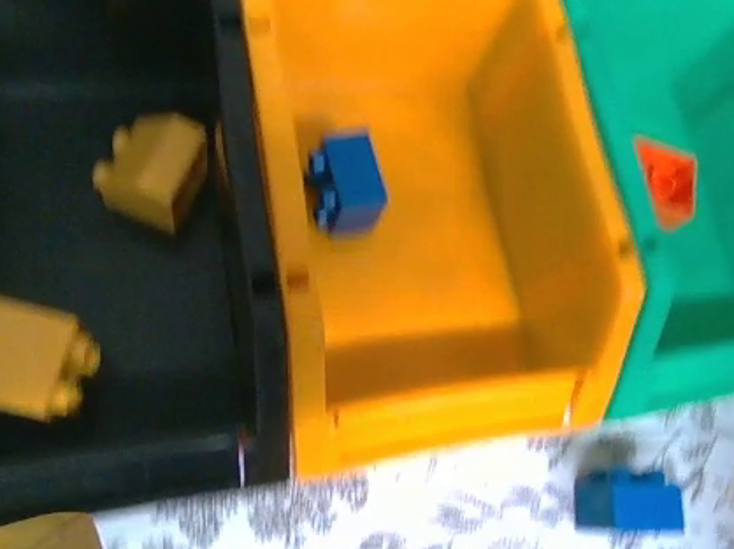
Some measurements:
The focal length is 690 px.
Suppose a gust pushed the blue brick at <345, 185> leftward in the camera's view. Would that bring it nearer to the red-orange brick at <666, 171> side to side?
Answer:
No
Which direction, left or right, is a sideways-moving arm going if it passes over the blue brick at <345, 185> before the red-orange brick at <666, 171>?
Answer:
Right
